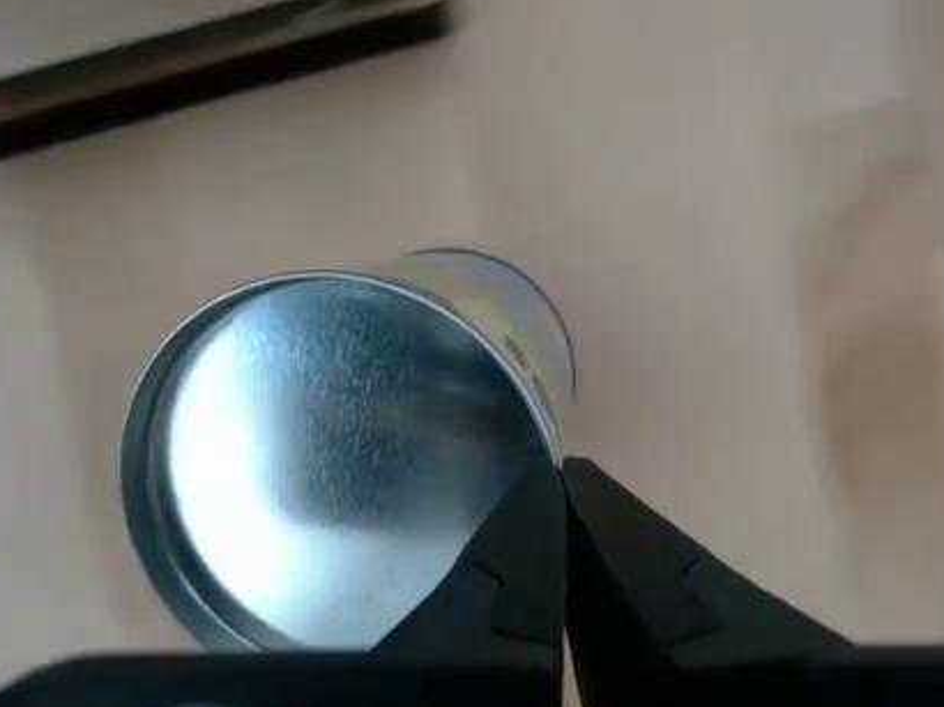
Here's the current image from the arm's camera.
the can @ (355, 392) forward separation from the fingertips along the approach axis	0.8 cm.
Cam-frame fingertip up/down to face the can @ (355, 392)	Up.
